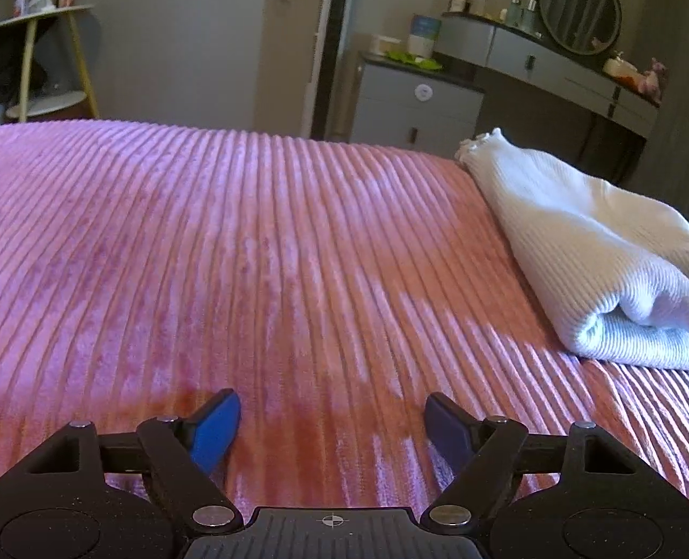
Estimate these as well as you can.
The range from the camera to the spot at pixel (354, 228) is 0.27 m.
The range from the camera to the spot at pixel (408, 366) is 0.18 m.
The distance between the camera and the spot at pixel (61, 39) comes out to 1.27 m.
